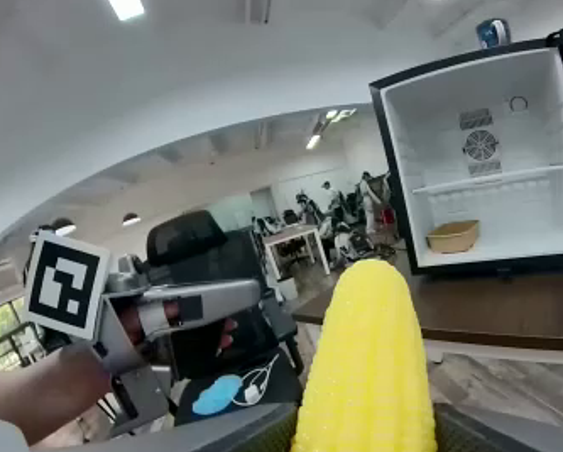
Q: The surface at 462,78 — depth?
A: 1.5 feet.
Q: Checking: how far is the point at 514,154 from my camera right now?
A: 1.6 feet.
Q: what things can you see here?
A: toy corn, open mini fridge, basket, office chair, table, gripper with a marker, white cable
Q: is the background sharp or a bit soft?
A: a bit soft
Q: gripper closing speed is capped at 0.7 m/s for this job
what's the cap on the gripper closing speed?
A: 0.7 m/s
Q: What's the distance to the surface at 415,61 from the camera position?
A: 10.9 feet.
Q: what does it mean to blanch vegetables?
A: boil briefly, then chill in ice water
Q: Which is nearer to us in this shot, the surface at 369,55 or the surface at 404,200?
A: The surface at 404,200.
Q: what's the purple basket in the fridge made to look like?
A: the basket in there is tan or brown, not purple.
